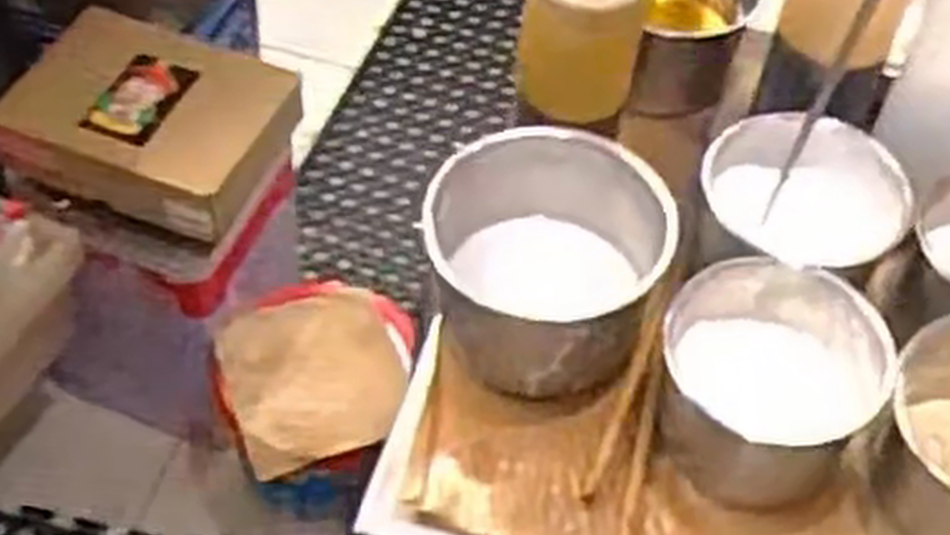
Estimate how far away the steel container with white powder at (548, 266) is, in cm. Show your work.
Opposite edges: (548, 127), (548, 404)
Real size ≈ 16.4 cm
Apparent size = 404 − 127 = 277 px
Focal length ≈ 1330 px
Distance from the camera = focal length × real size / apparent size = 1330 × 16.4 / 277 = 78.7 cm
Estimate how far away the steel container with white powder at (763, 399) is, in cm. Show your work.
Opposite edges: (760, 258), (760, 512)
Real size ≈ 14.2 cm
Apparent size = 512 − 258 = 254 px
Distance from the camera = focal length × real size / apparent size = 1330 × 14.2 / 254 = 74.4 cm
